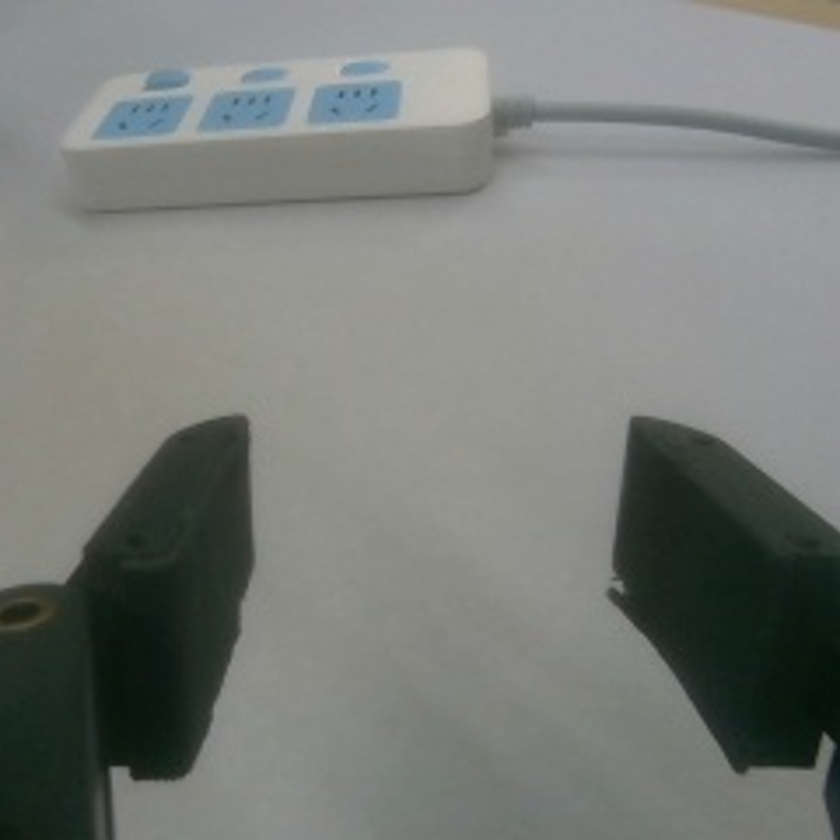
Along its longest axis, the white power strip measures 160 mm.
